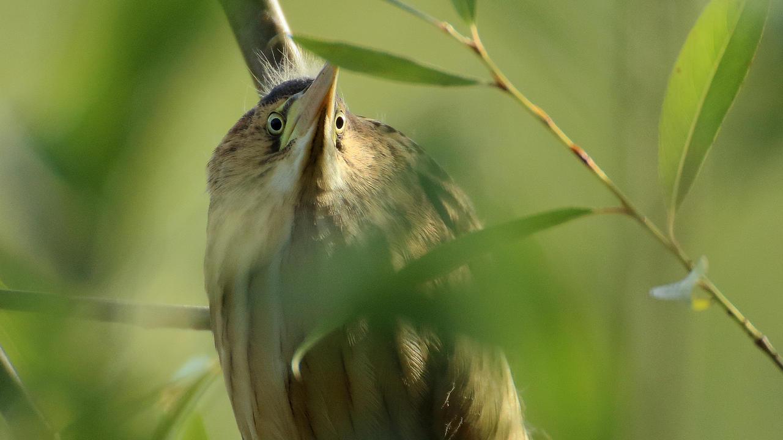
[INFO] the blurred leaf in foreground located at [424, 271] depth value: 16in
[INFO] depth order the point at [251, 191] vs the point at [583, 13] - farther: the point at [251, 191]
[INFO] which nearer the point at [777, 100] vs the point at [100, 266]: the point at [100, 266]
